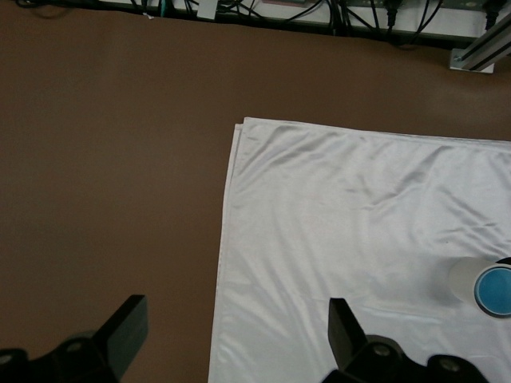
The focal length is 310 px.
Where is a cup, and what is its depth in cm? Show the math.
Position in the image: (480, 281)
Edges: (479, 258), (479, 308)
Span in pixels = 308 - 258 = 50 px
Real span: about 8.6 cm
Depth = focal length * real span / span in pixels = 310 * 8.6 / 50 = 53.3 cm
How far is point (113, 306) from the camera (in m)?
0.65
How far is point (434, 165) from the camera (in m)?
0.60
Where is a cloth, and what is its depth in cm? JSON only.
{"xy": [362, 217], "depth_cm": 61.1}
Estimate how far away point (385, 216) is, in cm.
60.7
